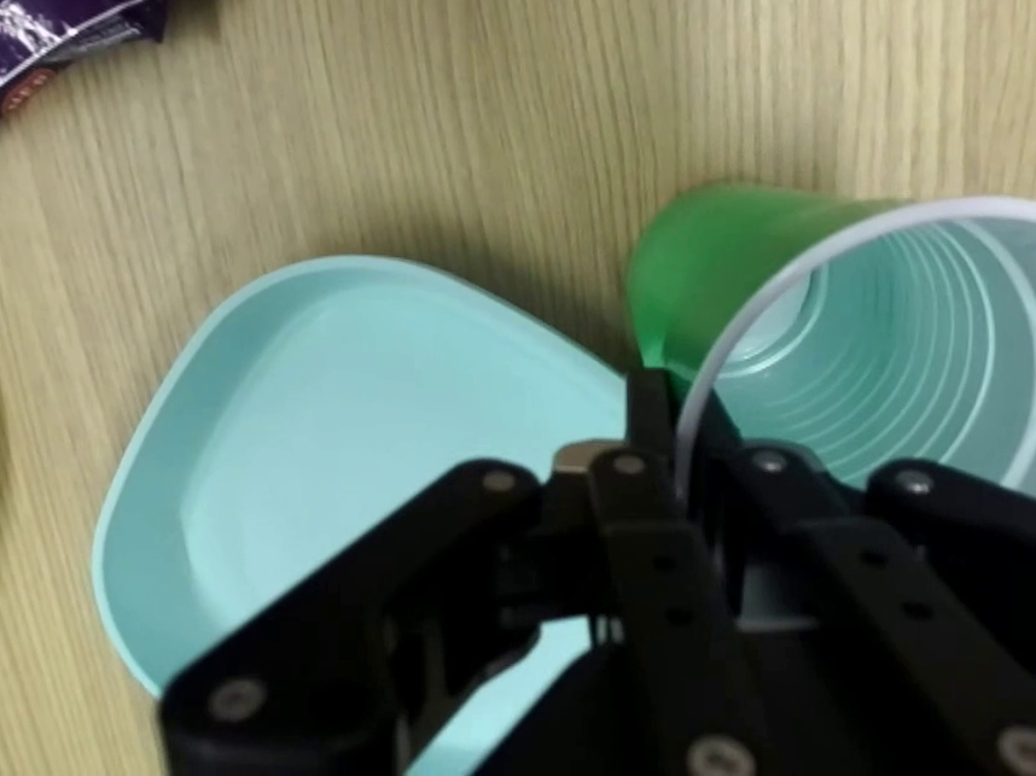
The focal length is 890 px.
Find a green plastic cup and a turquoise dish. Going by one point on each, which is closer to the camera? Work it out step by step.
Green plastic cup: pixel (956, 333), depth ~ 19.2 cm
Turquoise dish: pixel (361, 375), depth ~ 28.3 cm
Depths: 19.2 < 28.3
Closer: green plastic cup
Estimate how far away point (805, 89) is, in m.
0.243
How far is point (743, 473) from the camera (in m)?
0.130
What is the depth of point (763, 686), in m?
0.089
